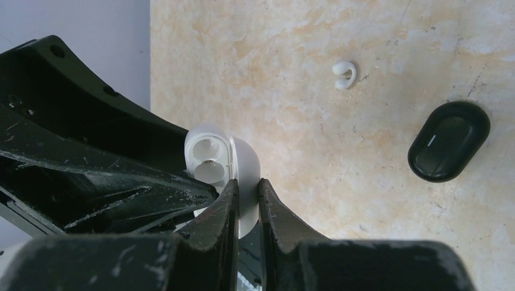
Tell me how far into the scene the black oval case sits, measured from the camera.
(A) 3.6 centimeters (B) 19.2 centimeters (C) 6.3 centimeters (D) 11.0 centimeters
B
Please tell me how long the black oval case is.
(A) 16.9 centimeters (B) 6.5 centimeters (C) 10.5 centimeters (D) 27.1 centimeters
B
